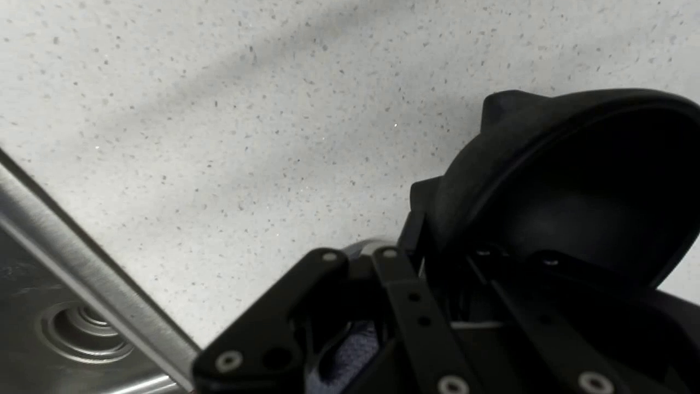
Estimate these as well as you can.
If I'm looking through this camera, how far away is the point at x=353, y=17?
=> approximately 22.1 centimeters
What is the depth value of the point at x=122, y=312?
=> approximately 31.9 centimeters
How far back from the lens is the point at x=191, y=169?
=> approximately 26.1 centimeters
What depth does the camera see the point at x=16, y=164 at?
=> approximately 24.8 centimeters
